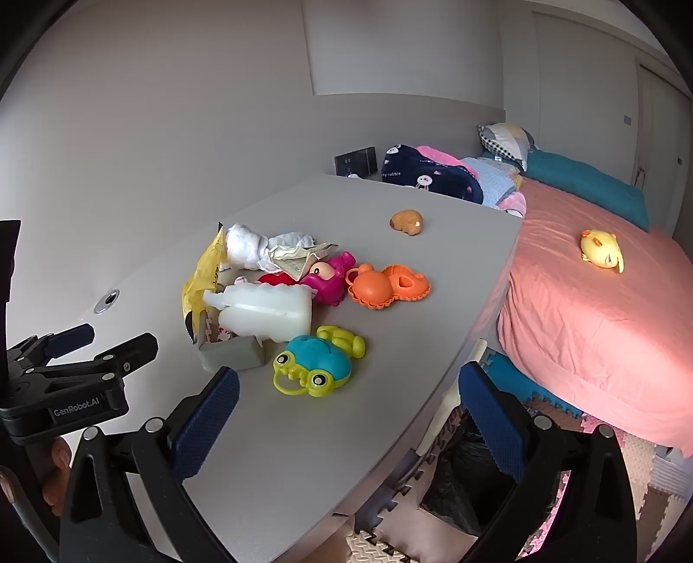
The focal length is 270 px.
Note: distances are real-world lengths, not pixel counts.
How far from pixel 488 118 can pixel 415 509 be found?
2.404 m

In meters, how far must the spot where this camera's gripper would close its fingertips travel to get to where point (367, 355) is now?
0.090

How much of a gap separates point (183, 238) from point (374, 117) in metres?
0.648

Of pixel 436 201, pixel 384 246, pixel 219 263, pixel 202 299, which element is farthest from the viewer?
pixel 436 201

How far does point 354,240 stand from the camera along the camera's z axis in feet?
1.180

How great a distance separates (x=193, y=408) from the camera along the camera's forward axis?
7.2 cm

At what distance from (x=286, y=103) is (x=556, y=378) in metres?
1.194

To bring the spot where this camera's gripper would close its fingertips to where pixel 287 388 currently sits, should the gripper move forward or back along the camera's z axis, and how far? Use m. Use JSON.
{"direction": "forward", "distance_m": 0.040}

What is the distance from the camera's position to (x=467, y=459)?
0.619m

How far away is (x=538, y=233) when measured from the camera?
33.75 inches

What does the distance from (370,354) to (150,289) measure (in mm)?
348

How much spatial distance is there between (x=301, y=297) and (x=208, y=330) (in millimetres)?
90

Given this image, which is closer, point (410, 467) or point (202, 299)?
point (202, 299)

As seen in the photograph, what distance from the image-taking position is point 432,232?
0.361m

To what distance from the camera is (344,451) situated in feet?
0.514

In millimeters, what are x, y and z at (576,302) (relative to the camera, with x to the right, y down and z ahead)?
(706, 29, 597)

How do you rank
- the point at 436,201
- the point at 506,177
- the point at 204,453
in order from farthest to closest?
the point at 506,177
the point at 436,201
the point at 204,453

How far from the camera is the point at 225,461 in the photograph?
0.493 feet

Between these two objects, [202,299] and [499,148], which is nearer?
[202,299]

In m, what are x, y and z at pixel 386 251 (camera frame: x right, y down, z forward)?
(0.049, -0.052, 0.331)

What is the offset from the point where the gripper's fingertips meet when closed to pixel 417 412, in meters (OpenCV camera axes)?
(0.049, 0.050, 0.045)

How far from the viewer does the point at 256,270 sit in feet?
1.074

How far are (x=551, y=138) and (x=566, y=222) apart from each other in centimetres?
180.3

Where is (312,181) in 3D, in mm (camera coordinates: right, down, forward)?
(-86, -273, 609)

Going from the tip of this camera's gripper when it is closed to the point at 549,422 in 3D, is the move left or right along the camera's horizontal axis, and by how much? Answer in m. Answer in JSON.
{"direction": "right", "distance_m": 0.065}

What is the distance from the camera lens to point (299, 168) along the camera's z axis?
59.1 centimetres

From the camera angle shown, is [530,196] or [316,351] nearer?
[316,351]
